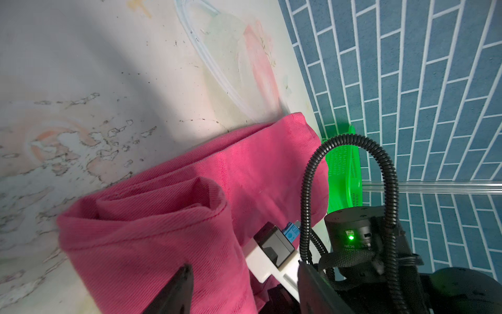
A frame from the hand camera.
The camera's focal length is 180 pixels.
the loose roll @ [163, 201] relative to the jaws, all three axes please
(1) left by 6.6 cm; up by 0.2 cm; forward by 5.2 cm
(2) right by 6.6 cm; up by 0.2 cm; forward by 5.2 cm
1
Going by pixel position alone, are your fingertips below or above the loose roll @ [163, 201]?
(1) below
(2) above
1
